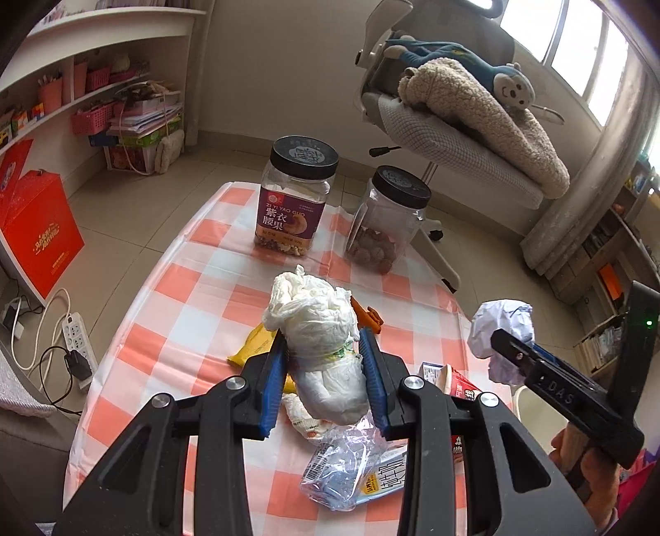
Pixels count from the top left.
Prompt: If you set aside whichever of the white wad and the labelled jar is farther from the camera, is the white wad what remains?
Response: yes

Prompt: Which wording, farther from or closer to, turns 'the white wad is ___ the lens than the labelled jar' into a correct statement?
Response: closer to

